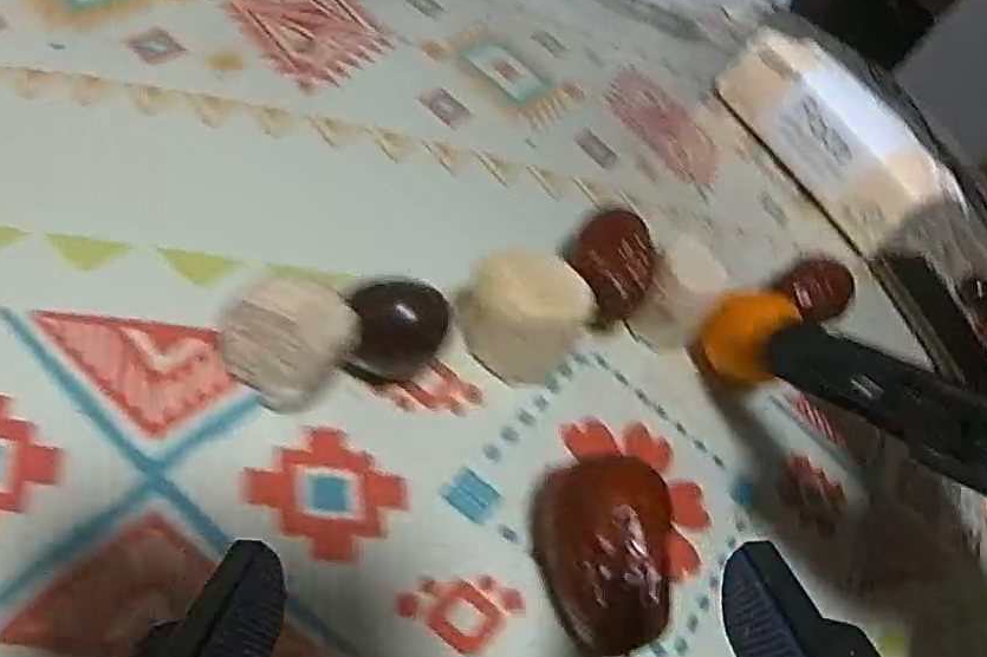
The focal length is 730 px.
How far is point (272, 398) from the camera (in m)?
0.16
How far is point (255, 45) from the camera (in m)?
0.24
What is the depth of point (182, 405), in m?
0.15
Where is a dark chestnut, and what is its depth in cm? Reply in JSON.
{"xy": [397, 329], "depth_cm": 16.7}
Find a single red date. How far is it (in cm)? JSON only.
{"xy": [605, 552], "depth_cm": 15.4}
